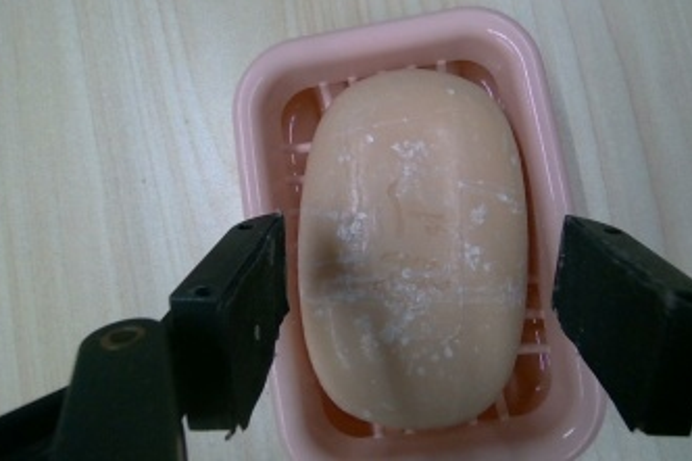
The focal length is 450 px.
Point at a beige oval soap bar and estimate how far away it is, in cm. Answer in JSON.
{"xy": [411, 238], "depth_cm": 10.6}
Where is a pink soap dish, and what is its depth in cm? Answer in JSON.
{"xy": [540, 422], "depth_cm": 11.7}
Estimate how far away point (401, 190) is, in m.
0.107
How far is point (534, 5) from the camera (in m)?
0.152
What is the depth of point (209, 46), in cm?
16.1
